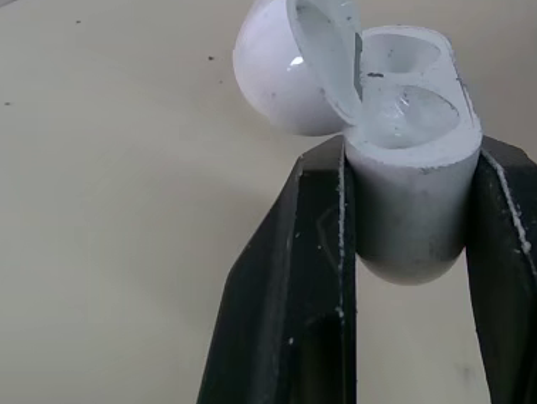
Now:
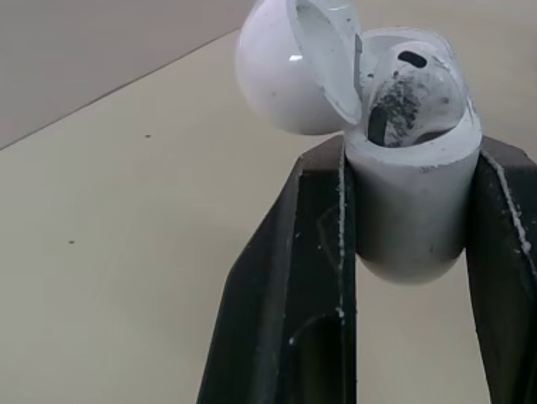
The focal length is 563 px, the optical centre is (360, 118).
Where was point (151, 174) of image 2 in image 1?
[83, 56]
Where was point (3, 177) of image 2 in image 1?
out of view
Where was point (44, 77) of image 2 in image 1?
out of view
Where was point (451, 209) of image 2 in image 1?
on the gripper
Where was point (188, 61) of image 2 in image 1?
out of view
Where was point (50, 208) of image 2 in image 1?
out of view
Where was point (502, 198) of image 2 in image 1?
on the gripper
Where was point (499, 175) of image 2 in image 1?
on the gripper
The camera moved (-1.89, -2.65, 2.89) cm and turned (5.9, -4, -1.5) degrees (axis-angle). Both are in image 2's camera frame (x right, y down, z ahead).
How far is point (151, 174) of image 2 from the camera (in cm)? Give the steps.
In image 1: (83, 56)
Lens distortion: small
Without the rotation = (83, 56) rotated by (-5.9, 4, 1.5) degrees = (133, 109)
Parallax in y = 109 - 174 = -65 px
Pixels from centre = 109 - 118 = -9 px
Depth = (focal length * move down - pixels from centre * move ahead) / parallax = (563 * (-2.65) - (-9) * 2.89) / (-65) = (-1491.95 - (-26.01)) / (-65) = -1465.94 / (-65) = 22.6 cm
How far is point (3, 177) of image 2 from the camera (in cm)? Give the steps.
In image 1: out of view, so can't triangulate
Estimated depth ~ 21.3 cm
